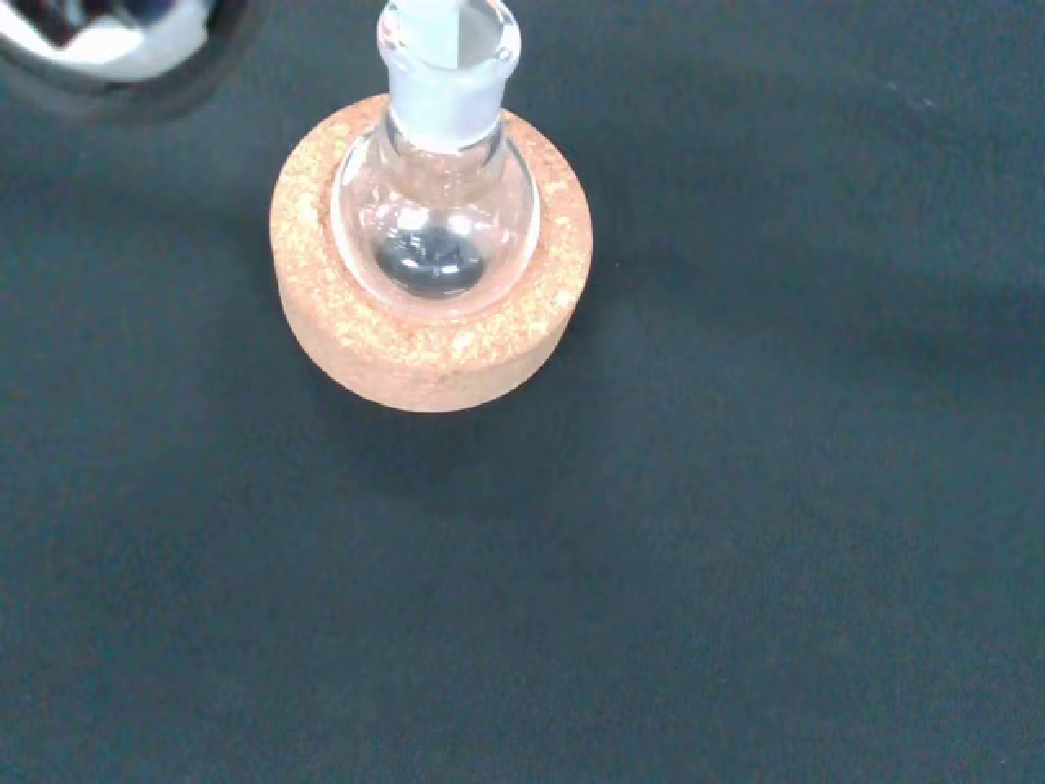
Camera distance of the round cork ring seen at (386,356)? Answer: 229 millimeters
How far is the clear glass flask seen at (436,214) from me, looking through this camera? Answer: 223 millimeters
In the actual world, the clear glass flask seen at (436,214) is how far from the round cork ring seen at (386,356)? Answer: 34 millimeters
